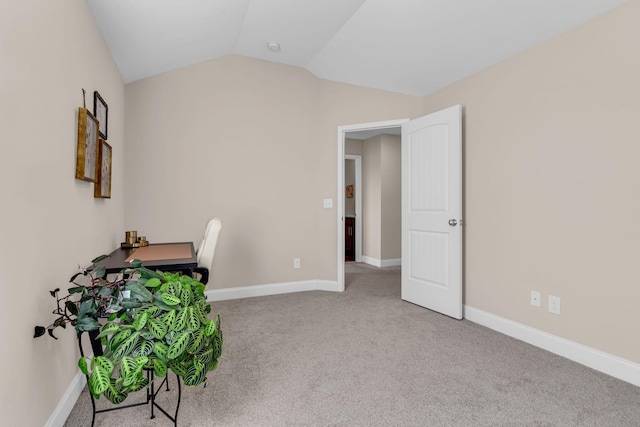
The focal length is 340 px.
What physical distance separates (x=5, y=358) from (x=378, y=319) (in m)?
2.55

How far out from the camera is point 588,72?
2.22 meters

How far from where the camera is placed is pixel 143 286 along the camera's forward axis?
1.35m

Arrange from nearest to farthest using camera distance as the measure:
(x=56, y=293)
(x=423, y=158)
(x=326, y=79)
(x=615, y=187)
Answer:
(x=56, y=293) → (x=615, y=187) → (x=423, y=158) → (x=326, y=79)

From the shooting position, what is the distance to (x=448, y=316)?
3152 millimetres

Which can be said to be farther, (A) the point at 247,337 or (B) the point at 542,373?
(A) the point at 247,337

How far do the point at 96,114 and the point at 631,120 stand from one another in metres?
3.28

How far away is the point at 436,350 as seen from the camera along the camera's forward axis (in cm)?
241

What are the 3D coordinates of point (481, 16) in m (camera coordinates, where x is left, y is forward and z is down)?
(-1.14, 2.42, -1.39)

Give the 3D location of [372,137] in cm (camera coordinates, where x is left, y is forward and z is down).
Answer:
(-95, 622, -138)

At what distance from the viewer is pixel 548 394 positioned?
185cm

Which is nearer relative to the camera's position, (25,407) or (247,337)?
(25,407)

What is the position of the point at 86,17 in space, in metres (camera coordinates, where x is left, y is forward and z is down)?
(1.38, 2.03, -1.16)

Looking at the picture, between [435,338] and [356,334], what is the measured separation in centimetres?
60

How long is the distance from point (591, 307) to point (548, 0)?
1.96 metres

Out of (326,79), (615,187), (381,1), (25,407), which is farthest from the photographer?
(326,79)

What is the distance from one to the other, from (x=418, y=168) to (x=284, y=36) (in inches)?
72.7

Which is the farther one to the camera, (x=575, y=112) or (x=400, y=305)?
(x=400, y=305)

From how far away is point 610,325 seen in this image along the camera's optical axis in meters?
2.11

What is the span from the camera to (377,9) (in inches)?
106

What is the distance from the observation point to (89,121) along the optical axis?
6.47ft

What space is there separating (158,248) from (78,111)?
1228mm

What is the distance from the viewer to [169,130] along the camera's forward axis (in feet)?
11.6
